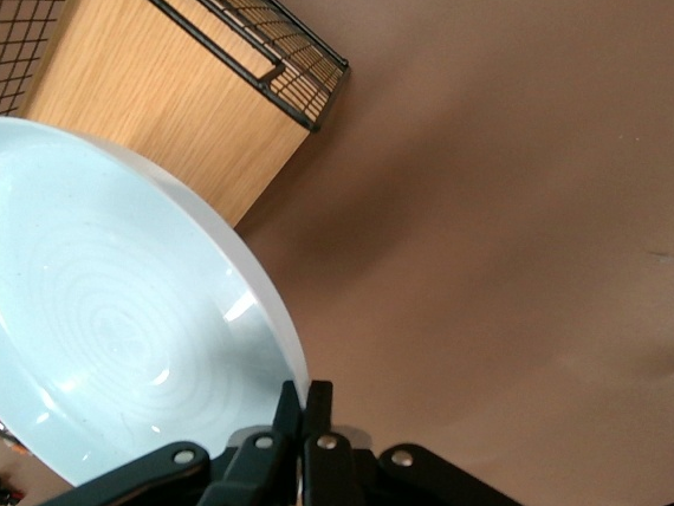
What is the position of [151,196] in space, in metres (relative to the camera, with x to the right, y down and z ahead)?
(-0.059, -0.018, 0.145)

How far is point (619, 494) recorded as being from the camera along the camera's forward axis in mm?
654

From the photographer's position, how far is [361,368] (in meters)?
0.58

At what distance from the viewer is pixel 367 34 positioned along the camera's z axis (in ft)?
1.30

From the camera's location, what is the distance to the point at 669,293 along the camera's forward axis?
494 millimetres

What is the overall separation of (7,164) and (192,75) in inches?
5.43

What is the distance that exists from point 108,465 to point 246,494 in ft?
0.50

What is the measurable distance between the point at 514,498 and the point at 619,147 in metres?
0.53

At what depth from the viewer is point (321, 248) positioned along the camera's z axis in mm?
502

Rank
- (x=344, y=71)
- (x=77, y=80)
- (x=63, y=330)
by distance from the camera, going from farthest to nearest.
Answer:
(x=344, y=71), (x=77, y=80), (x=63, y=330)

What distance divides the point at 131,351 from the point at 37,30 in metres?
0.31

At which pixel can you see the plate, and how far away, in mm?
(101,336), 192 mm

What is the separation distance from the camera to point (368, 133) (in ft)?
1.44

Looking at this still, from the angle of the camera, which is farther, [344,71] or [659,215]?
[659,215]

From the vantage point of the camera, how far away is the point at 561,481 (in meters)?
0.65

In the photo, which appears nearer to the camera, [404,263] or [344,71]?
[344,71]

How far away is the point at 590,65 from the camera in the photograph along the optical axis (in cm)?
39.3

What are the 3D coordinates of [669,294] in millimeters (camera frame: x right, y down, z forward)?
(364, 46, 495)
